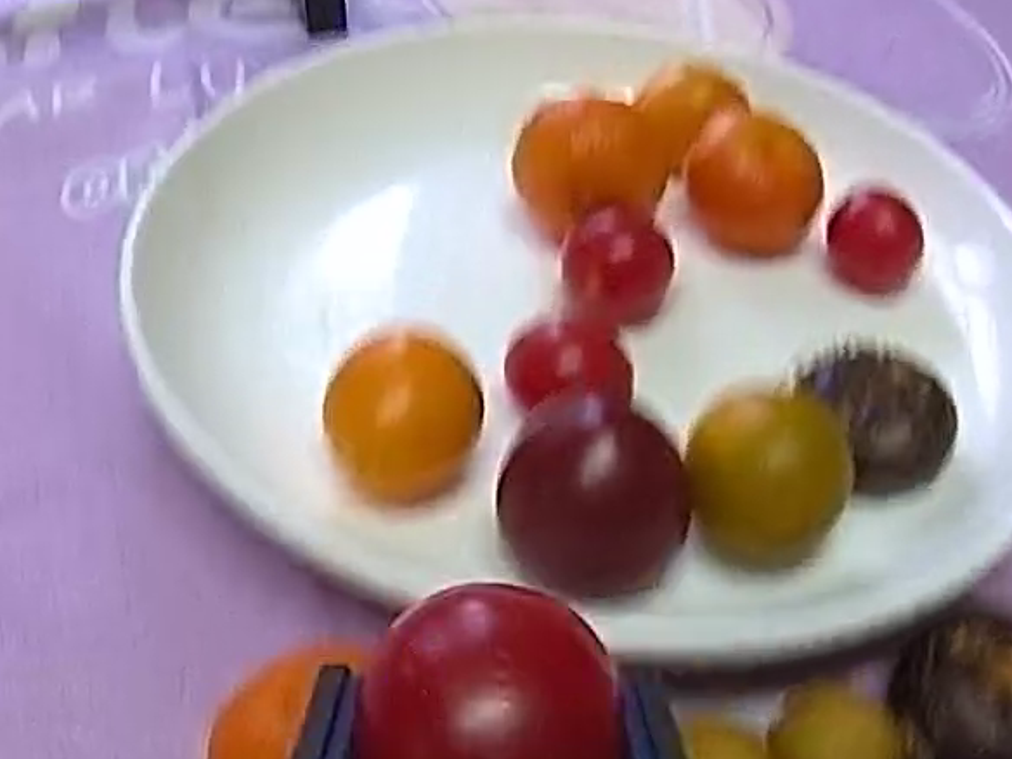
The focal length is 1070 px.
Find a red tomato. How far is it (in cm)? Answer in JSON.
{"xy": [493, 754], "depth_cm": 9.9}
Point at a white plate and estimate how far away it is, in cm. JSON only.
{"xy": [293, 234], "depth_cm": 30.7}
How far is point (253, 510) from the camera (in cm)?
20.3
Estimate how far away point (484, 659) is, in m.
0.103
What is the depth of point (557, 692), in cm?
10.3
